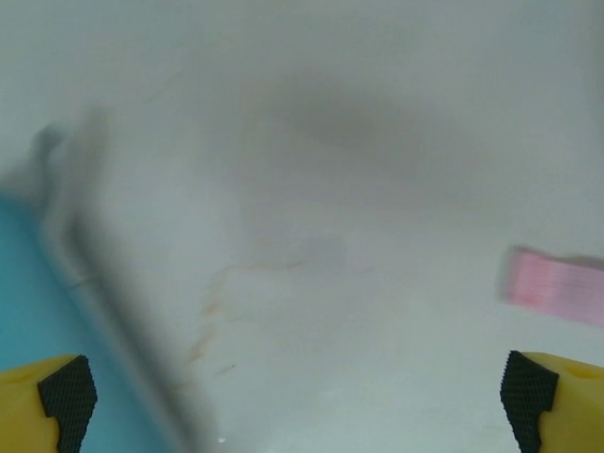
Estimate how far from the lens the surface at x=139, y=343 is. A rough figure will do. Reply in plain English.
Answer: That's 20 cm.
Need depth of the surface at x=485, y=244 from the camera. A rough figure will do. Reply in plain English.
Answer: Roughly 20 cm from the viewpoint.
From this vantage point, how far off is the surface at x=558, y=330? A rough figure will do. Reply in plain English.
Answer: That's 19 cm.
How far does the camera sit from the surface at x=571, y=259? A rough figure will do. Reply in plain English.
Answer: The depth is 19 cm.
